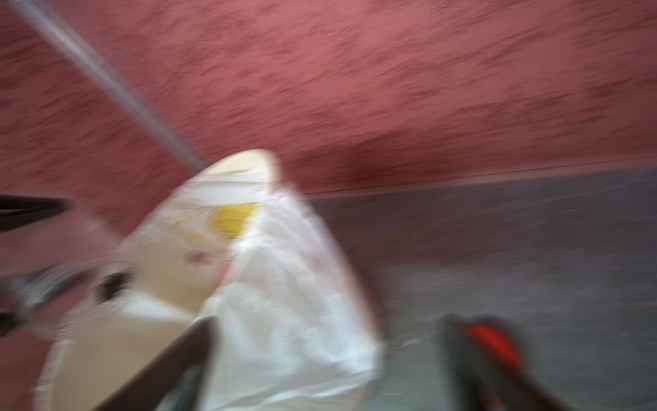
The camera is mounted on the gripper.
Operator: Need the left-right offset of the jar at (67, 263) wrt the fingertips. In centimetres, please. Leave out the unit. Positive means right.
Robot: -19.2
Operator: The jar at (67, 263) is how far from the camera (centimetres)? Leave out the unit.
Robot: 17.0
